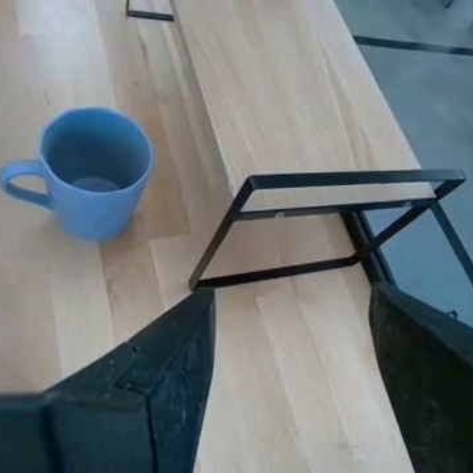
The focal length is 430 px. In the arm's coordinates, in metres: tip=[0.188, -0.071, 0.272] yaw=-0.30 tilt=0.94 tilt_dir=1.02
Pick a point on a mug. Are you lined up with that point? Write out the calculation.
Mug: at (93, 162)
Where the gripper would land, going straight down: (151, 435)
Offset right in the picture ≈ -0.087 m
Offset up in the picture ≈ 0.230 m
Picture right, in the arm's axes = (cos(yaw), sin(yaw)) = (cos(-0.30), sin(-0.30)) = (0.955, -0.296)
Picture up, in the arm's axes = (-sin(yaw), cos(yaw)) = (0.296, 0.955)
Move = offset right · picture right + offset up · picture up = -0.087 · (0.955, -0.296) + 0.230 · (0.296, 0.955) = (-0.015, 0.245) m
New position = tip + move = (0.188, -0.071) + (-0.015, 0.245) = (0.173, 0.174) m
Length of the move = √((-0.015)² + 0.245²) = 0.245 m
Lined up (within 0.02 m)? 0.245 ≥ 0.02, so no
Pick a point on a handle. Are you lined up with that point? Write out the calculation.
Handle: at (26, 166)
Where the gripper would land, going straight down: (151, 435)
Offset right in the picture ≈ -0.126 m
Offset up in the picture ≈ 0.175 m
Picture right, in the arm's axes = (cos(yaw), sin(yaw)) = (cos(-0.30), sin(-0.30)) = (0.955, -0.296)
Picture up, in the arm's axes = (-sin(yaw), cos(yaw)) = (0.296, 0.955)
Move = offset right · picture right + offset up · picture up = -0.126 · (0.955, -0.296) + 0.175 · (0.296, 0.955) = (-0.069, 0.204) m
New position = tip + move = (0.188, -0.071) + (-0.069, 0.204) = (0.119, 0.133) m
Length of the move = √((-0.069)² + 0.204²) = 0.215 m
Lined up (within 0.02 m)? 0.215 ≥ 0.02, so no
